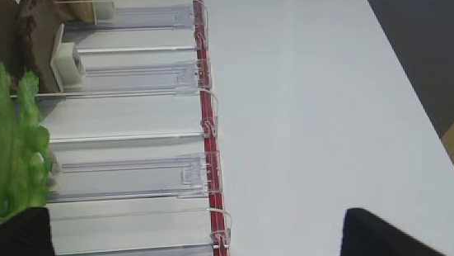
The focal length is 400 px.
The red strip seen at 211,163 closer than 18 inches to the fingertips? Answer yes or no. Yes.
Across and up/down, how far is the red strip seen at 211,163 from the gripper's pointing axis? 0.4 inches right and 2.9 inches down.
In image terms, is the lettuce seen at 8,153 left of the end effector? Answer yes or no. Yes.
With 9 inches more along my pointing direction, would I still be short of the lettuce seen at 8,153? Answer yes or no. No.
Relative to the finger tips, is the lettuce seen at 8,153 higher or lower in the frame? Higher.
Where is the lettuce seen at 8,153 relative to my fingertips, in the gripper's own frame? 4.6 inches left, 1.2 inches down and 5.0 inches forward.
